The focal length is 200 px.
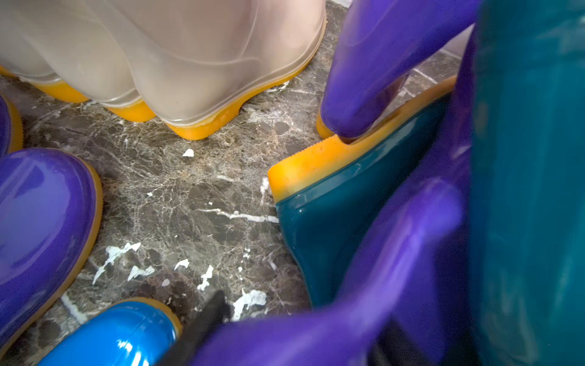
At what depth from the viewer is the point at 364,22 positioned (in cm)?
13.0

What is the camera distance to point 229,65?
0.168m

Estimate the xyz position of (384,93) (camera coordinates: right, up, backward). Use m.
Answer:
(0.073, 0.066, -0.159)

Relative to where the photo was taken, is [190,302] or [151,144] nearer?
[190,302]

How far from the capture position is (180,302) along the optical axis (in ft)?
0.585

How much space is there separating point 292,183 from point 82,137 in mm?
218

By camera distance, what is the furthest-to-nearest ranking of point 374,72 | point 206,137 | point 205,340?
1. point 206,137
2. point 374,72
3. point 205,340

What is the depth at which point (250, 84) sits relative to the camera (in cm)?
20.8

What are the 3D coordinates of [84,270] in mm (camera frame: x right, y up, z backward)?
(-177, -69, -176)

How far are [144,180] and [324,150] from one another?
0.177 m

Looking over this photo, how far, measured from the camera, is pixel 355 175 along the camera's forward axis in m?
0.160

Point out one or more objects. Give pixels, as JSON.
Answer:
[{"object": "fallen purple rain boot", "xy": [317, 332]}]

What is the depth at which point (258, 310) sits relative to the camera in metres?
0.184

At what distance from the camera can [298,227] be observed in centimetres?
16.7

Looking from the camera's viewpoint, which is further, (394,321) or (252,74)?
(252,74)

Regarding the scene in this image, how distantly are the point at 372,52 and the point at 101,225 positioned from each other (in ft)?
0.850

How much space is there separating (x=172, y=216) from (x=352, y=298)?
187mm

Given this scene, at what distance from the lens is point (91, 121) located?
0.210 metres
